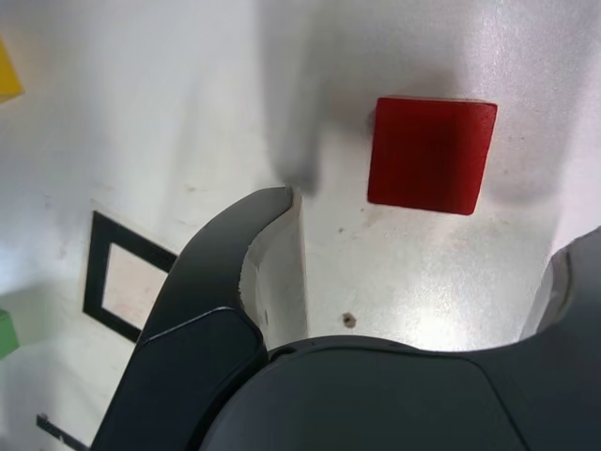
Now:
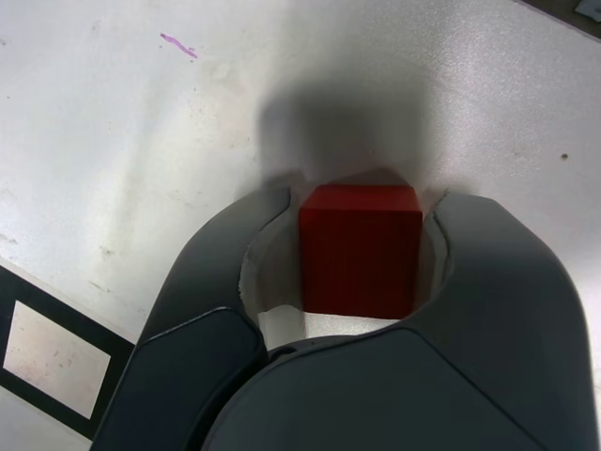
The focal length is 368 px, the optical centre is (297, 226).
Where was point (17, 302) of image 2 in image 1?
[112, 244]
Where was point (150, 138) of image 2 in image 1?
[229, 74]
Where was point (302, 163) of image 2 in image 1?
[375, 81]
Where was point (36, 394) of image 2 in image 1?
[131, 330]
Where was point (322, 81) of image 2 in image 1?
out of view
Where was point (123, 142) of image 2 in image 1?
[204, 81]
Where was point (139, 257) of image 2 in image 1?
[221, 191]
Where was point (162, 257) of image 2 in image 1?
[243, 189]
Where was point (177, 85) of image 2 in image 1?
[253, 18]
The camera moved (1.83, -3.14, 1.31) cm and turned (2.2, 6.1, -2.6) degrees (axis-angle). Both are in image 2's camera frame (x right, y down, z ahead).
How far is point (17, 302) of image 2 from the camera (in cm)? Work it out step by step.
Match in image 1: (112, 244)
Lens distortion: small
With the camera's turn undone = (112, 244) rotated by (-2.2, -6.1, 2.6) degrees = (58, 250)
Disparity in y = 250 − 302 = -52 px
Pixels from centre = 250 − 226 = 24 px
Depth = (focal length × move down − pixels from centre × move ahead) ÷ disparity = (368 × (-3.14) − 24 × 1.31) ÷ (-52) = (-1155.52 − 31.44) ÷ (-52) = -1186.96 ÷ (-52) = 22.8 cm
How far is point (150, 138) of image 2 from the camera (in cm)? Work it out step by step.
Match in image 1: (229, 74)
Lens distortion: small
With the camera's turn undone = (229, 74) rotated by (-2.2, -6.1, 2.6) degrees = (196, 83)
Disparity in y = 83 − 138 = -55 px
Pixels from centre = 83 − 226 = -143 px
Depth = (focal length × move down − pixels from centre × move ahead) ÷ disparity = (368 × (-3.14) − (-143) × 1.31) ÷ (-55) = (-1155.52 − (-187.33)) ÷ (-55) = -968.19 ÷ (-55) = 17.6 cm
